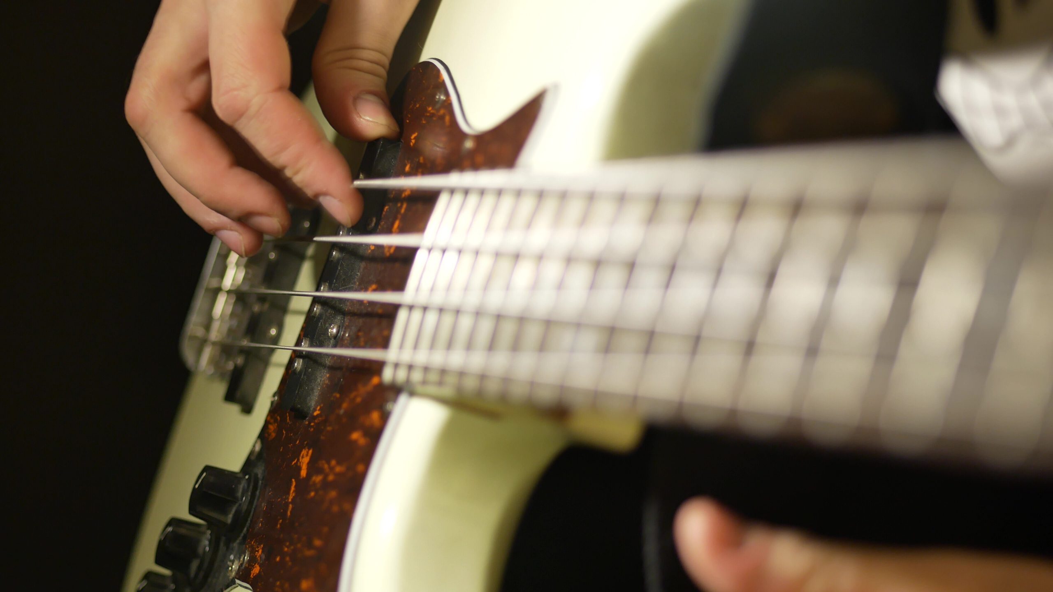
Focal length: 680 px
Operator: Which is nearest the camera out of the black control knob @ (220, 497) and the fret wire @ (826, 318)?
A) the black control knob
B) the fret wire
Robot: B
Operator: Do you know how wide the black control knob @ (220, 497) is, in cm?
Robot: 2.1 cm
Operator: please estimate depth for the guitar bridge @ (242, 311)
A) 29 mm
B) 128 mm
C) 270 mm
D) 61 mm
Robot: C
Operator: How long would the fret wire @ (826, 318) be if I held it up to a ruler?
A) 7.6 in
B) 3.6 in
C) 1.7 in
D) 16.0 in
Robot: C
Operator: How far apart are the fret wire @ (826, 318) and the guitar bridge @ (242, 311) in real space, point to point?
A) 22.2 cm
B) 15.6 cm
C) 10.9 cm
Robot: A
